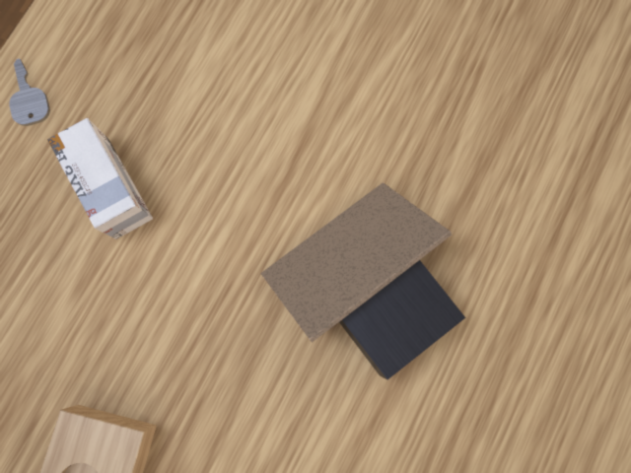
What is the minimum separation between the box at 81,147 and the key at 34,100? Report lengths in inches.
1.4 inches
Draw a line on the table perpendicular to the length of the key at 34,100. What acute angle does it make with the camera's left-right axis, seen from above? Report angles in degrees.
20°
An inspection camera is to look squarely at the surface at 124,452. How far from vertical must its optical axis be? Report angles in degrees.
0°
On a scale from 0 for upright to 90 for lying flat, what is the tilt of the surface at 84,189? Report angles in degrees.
90°
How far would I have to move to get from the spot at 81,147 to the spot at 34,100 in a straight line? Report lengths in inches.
3.2 inches
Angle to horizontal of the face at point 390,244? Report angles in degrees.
41°
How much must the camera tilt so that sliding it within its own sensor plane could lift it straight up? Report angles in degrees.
80°
